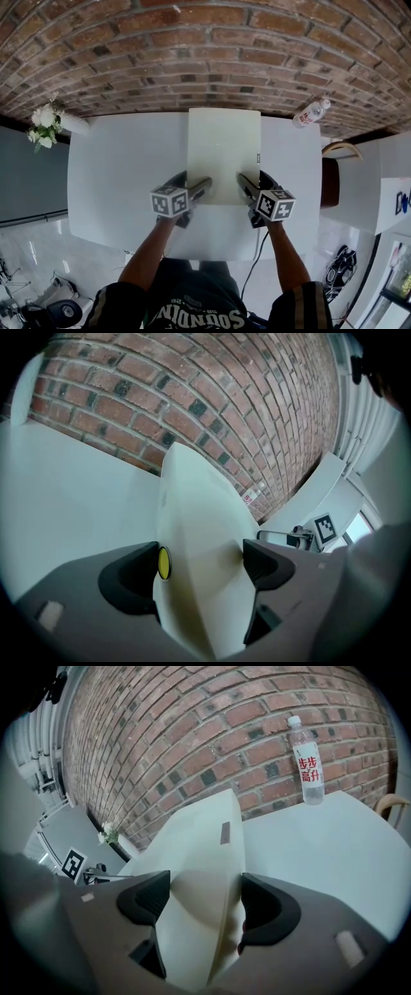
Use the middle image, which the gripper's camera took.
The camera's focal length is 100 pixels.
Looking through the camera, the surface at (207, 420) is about 9.4 inches away.
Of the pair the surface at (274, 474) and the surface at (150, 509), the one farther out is the surface at (274, 474).
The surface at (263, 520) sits 43.1 inches from the camera.
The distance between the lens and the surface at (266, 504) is 31.3 inches.
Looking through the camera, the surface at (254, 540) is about 4.1 inches away.
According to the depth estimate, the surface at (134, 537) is 6.0 inches from the camera.
